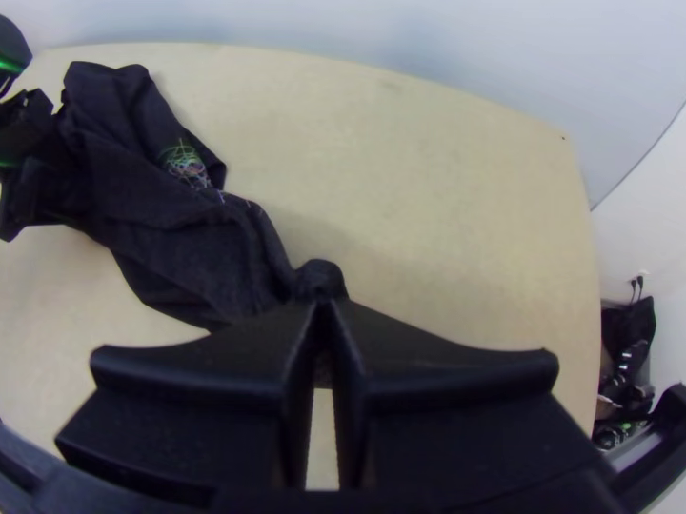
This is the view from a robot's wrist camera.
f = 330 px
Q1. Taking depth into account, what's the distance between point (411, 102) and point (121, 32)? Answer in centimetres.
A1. Roughly 62.5 cm in a straight line.

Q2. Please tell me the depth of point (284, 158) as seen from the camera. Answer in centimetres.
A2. It's roughly 34.1 cm from the lens.

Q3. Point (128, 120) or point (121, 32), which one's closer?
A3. Point (128, 120) is in front.

